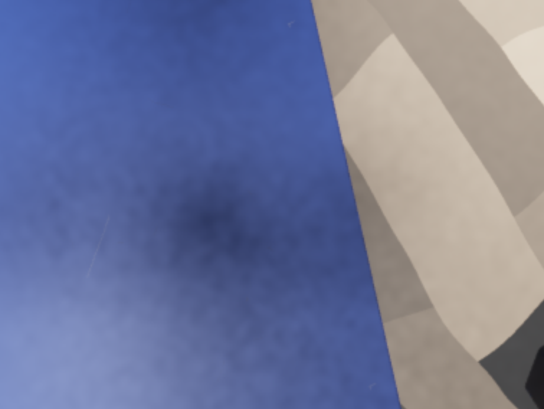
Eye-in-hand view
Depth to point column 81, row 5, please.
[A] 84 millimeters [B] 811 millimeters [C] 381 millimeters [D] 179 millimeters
D
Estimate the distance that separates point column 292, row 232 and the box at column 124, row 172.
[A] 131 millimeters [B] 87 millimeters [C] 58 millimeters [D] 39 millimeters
C
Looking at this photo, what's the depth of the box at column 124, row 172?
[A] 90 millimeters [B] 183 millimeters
B
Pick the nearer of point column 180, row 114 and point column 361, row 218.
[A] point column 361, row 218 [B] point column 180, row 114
B
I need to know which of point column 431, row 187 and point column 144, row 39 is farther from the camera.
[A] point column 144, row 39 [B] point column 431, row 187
B
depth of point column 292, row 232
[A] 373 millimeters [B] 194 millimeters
B
